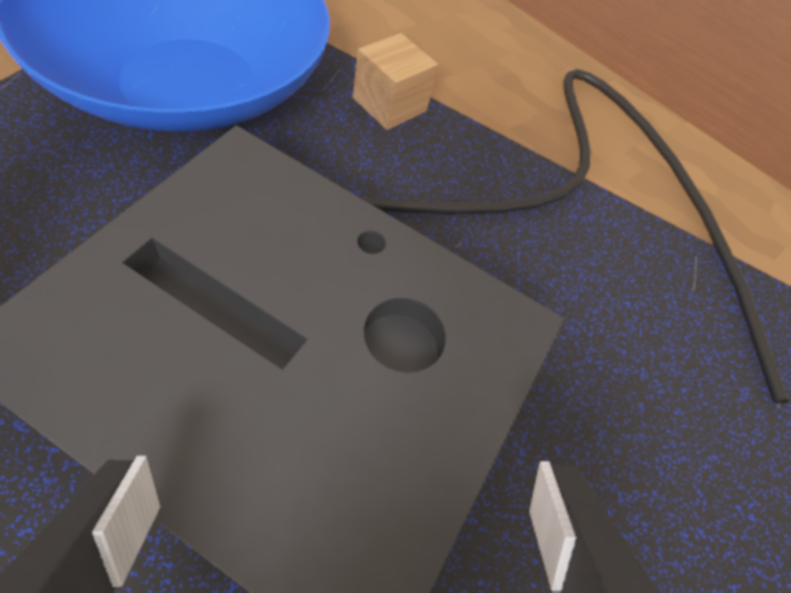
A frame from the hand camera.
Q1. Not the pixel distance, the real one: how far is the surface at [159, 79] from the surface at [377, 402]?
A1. About 228 mm.

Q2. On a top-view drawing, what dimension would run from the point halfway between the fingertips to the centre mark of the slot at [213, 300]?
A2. About 80 mm.

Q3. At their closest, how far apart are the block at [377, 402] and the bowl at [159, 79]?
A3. About 8 mm.

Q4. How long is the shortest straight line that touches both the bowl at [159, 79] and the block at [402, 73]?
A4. About 19 mm.

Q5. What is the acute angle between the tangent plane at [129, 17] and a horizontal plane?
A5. About 36 degrees.

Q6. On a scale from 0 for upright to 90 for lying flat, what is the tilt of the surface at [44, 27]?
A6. About 41 degrees.

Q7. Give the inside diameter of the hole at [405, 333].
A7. About 30 mm.

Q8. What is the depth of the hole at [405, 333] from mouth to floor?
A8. About 13 mm.

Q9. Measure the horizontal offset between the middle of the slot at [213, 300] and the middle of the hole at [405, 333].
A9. About 68 mm.

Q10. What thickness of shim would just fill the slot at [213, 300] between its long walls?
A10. About 14 mm.

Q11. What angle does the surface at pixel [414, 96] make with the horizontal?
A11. About 90 degrees.

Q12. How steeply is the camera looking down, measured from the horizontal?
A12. About 58 degrees.

